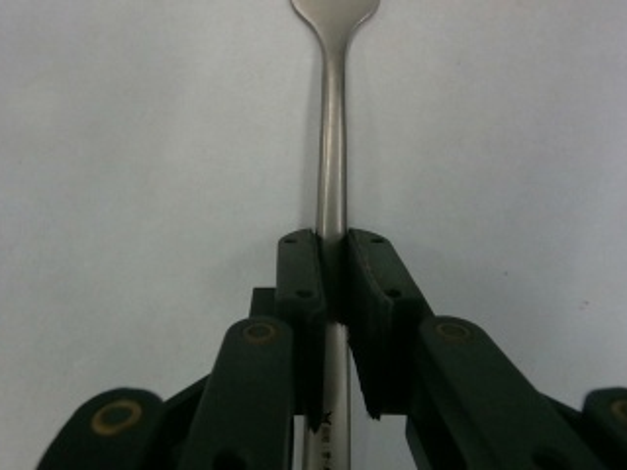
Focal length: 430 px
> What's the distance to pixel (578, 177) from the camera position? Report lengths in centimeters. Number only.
11.2
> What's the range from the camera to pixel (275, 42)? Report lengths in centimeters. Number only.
10.4
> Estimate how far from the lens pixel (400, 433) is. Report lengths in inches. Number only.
4.4
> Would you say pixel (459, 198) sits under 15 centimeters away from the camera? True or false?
True
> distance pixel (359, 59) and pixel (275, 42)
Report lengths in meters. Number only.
0.021
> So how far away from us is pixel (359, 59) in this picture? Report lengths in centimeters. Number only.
10.6
